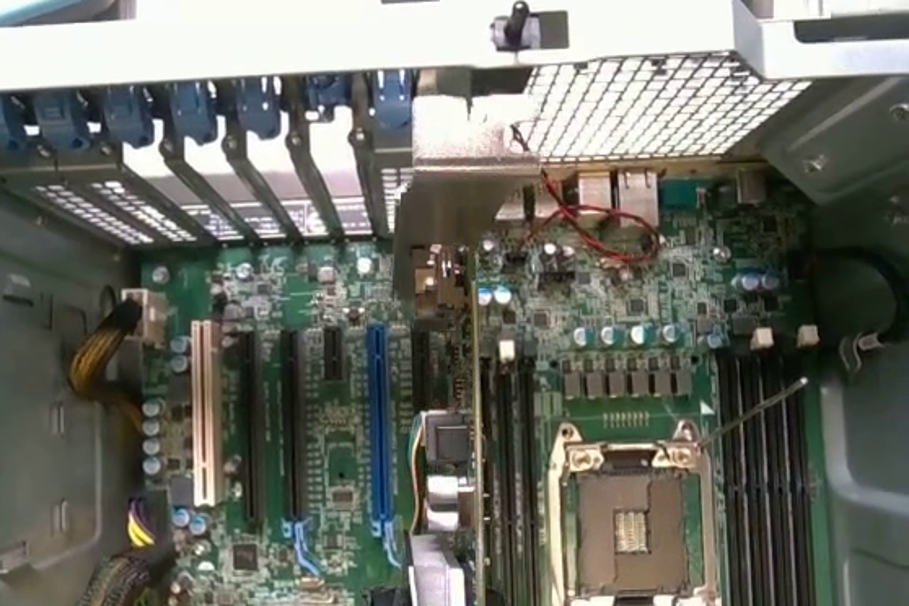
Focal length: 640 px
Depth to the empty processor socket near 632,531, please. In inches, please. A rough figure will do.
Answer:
Roughly 12 in.
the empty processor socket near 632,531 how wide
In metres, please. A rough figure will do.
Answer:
Roughly 0.05 m.
